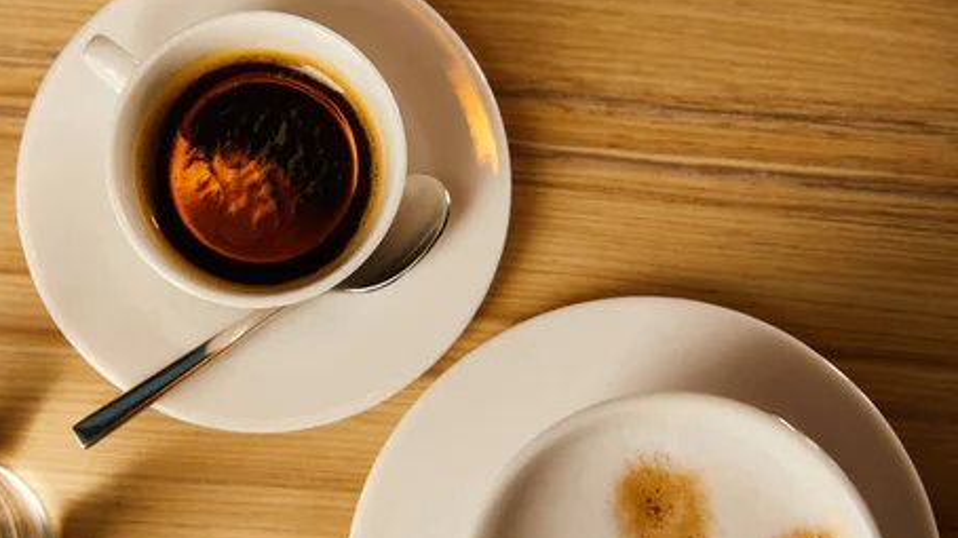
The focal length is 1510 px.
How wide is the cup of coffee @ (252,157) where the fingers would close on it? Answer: Something like 7.1 cm.
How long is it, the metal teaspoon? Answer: close to 10.3 cm
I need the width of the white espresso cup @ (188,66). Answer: About 6.7 cm, judging by the image.
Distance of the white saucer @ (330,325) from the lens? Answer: 35.4 cm.
